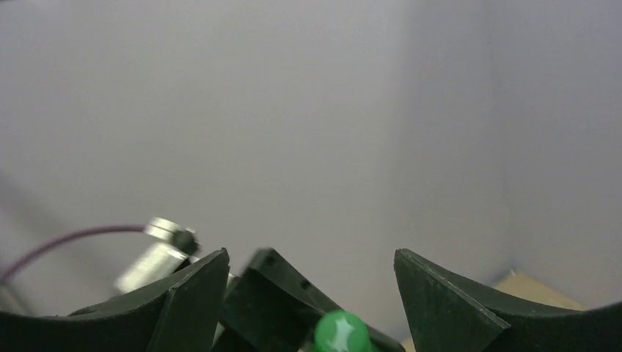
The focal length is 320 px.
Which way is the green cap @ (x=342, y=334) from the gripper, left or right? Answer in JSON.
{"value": "right"}
